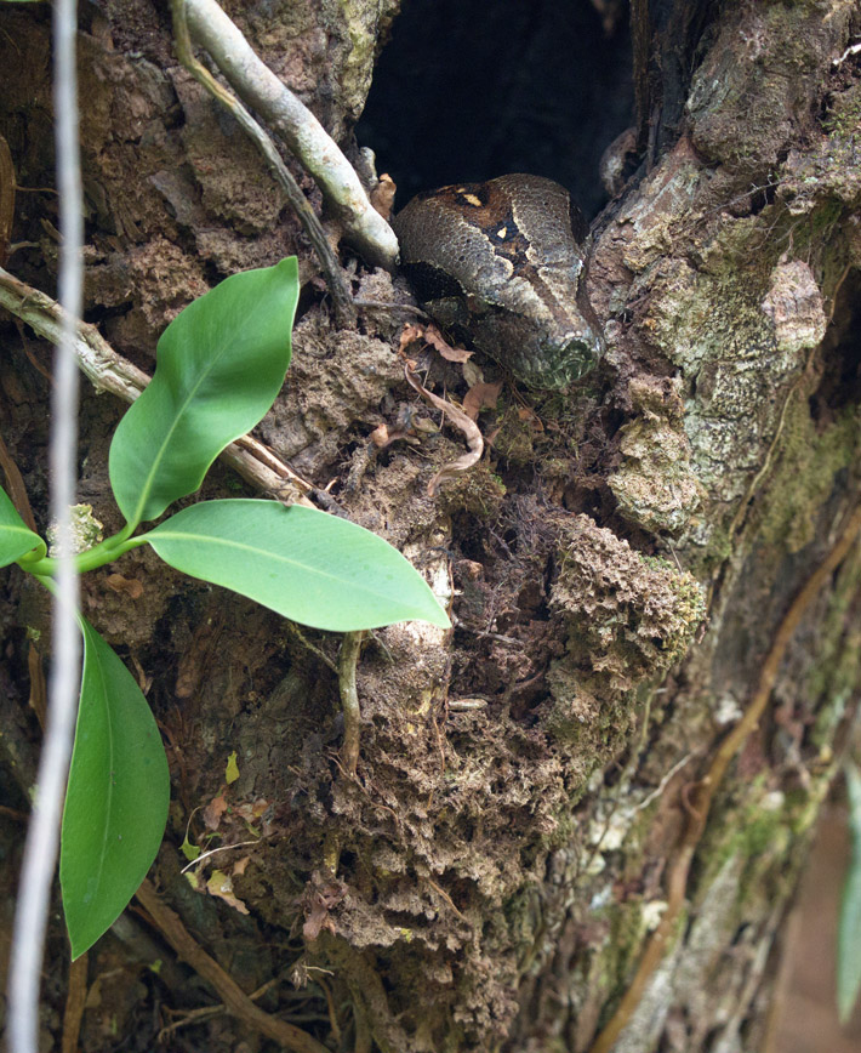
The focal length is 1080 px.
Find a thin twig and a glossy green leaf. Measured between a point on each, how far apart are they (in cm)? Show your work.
Thin twig: pixel (349, 699), depth ≈ 32.8 cm
Glossy green leaf: pixel (110, 796), depth ≈ 31.6 cm
Offset across the image ≈ 7.4 cm
Depth offset = 32.8 − 31.6 = 1.2 cm
Straight-line distance = √(offset across the image² + depth offset²) = √(7.4² + 1.2²) = 7.5 cm
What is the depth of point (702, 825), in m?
0.451
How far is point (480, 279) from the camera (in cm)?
40.0
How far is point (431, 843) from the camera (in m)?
0.338
